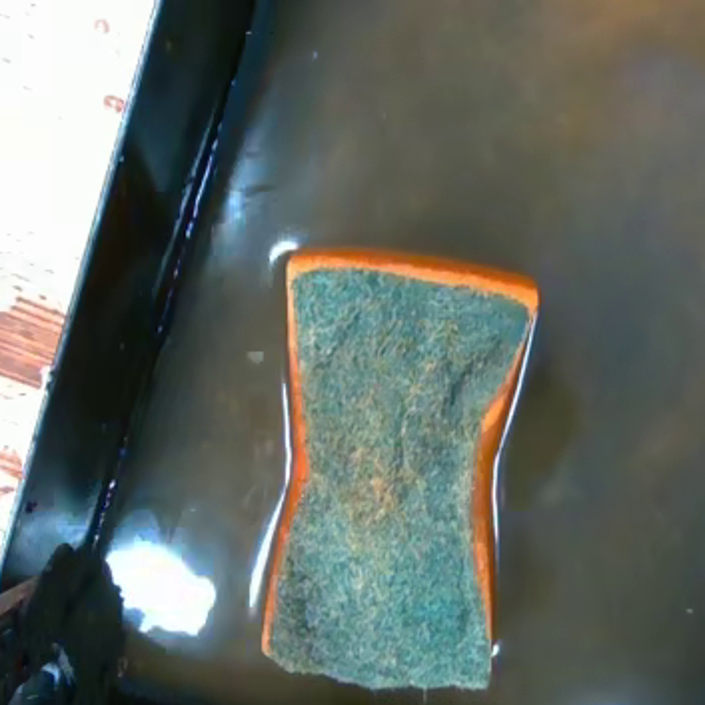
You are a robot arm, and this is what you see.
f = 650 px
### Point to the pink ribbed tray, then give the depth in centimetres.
I can't tell, because I don't see any pink ribbed tray.

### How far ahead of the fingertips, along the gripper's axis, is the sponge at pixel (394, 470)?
About 3.8 cm.

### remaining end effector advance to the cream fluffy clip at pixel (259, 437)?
I don't see a cream fluffy clip.

